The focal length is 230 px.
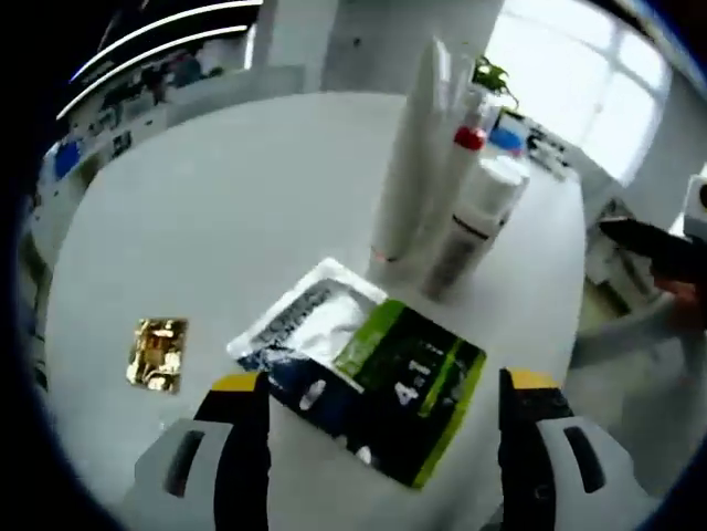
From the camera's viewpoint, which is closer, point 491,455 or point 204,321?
point 491,455

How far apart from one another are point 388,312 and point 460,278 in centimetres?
6.0

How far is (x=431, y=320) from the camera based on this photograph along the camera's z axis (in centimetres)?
17.9

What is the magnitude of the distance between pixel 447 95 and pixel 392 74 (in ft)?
7.959

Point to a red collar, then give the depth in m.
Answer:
(466,139), 0.133 m

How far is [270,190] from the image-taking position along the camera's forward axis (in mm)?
261

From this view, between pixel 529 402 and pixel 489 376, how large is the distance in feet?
0.342

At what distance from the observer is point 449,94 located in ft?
0.291

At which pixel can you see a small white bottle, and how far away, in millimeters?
[475, 216], 126 millimeters

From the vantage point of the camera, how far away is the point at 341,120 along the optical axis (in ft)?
1.641

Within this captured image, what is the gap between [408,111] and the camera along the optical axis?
0.304 ft

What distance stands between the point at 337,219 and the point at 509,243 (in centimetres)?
22.0

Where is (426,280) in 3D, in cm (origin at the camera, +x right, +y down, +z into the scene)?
(4.1, 0.7, 18.6)

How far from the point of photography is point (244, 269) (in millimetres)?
185

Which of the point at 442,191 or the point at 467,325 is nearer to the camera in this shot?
the point at 442,191

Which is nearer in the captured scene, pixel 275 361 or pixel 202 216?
pixel 275 361

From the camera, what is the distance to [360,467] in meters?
0.106

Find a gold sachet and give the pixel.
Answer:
(157, 352)

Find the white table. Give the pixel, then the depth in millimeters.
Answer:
(221, 199), 240 millimeters

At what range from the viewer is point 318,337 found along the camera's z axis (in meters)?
0.156

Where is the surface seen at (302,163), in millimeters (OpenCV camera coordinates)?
(-112, -166, 317)

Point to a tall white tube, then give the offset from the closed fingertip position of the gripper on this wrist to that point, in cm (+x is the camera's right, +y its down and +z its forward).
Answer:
(414, 155), offset (2.3, -11.1, -1.4)
